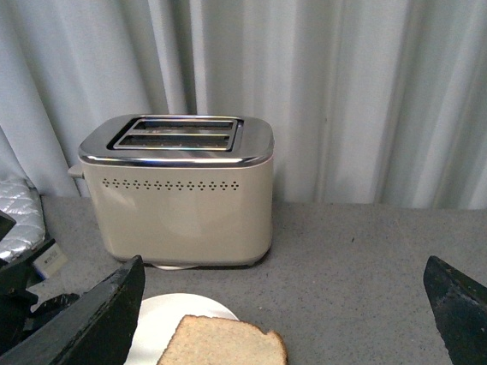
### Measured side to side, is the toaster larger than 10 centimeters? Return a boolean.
True

